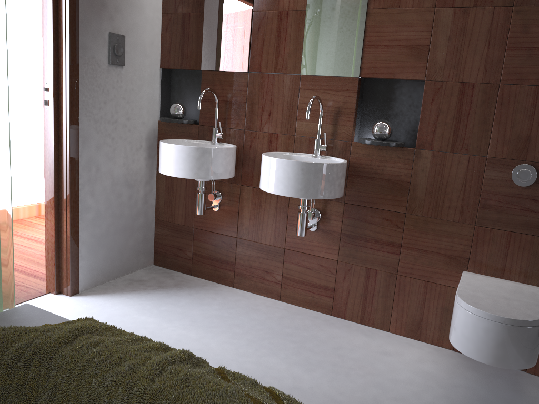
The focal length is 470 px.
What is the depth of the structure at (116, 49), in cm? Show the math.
Opposite edges: (117, 33), (116, 65)
Real size ≈ 17.0 cm
Apparent size = sqrt((117 - 116)^2 + (65 - 33)^2) = 32 px
Distance = focal length * real size / apparent size = 470 * 17.0 / 32 = 249.7 cm
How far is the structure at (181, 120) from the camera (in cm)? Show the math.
Opposite edges: (159, 118), (198, 122)
Real size ≈ 23.7 cm
Apparent size = sqrt((198 - 159)^2 + (122 - 118)^2) = 39 px
Distance = focal length * real size / apparent size = 470 * 23.7 / 39 = 285.6 cm
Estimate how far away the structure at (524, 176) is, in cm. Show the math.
Opposite edges: (511, 175), (537, 175)
Real size ≈ 11.0 cm
Apparent size = 537 - 511 = 26 px
Distance = focal length * real size / apparent size = 470 * 11.0 / 26 = 198.8 cm
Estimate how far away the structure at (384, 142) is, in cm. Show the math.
Opposite edges: (358, 140), (404, 145)
Real size ≈ 22.5 cm
Apparent size = sqrt((404 - 358)^2 + (145 - 140)^2) = 46 px
Distance = focal length * real size / apparent size = 470 * 22.5 / 46 = 229.9 cm
